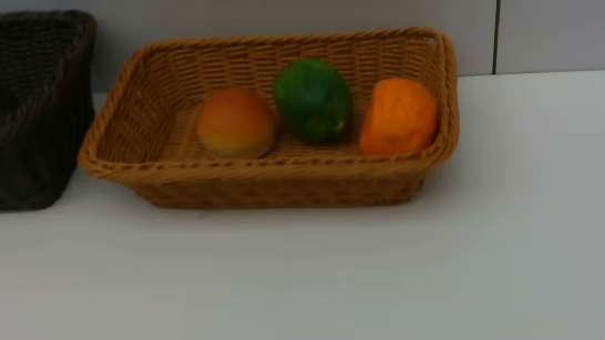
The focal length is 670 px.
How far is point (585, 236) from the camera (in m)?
0.54
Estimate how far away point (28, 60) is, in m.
0.67
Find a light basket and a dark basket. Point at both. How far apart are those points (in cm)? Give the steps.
Light basket: at (278, 179), depth ≈ 53.0 cm
Dark basket: at (39, 114), depth ≈ 54.8 cm
Gap across the image ≈ 20.1 cm
Depth gap = 54.8 - 53.0 = 1.8 cm
Total distance = √(gap across the image² + depth gap²) = √(20.1² + 1.8²) = 20.2 cm
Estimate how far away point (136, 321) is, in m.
0.51
